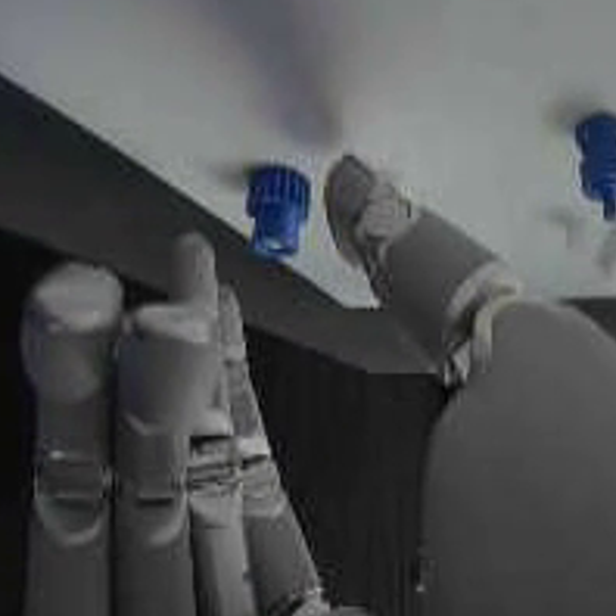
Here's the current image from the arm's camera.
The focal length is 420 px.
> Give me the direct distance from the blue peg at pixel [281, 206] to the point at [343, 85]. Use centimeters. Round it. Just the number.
4
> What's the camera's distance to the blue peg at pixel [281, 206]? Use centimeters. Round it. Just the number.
14
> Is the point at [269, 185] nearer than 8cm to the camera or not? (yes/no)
No
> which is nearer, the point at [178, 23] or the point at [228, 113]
point at [178, 23]
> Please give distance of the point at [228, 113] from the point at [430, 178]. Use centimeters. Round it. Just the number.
7
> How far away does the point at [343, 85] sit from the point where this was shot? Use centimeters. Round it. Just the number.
10
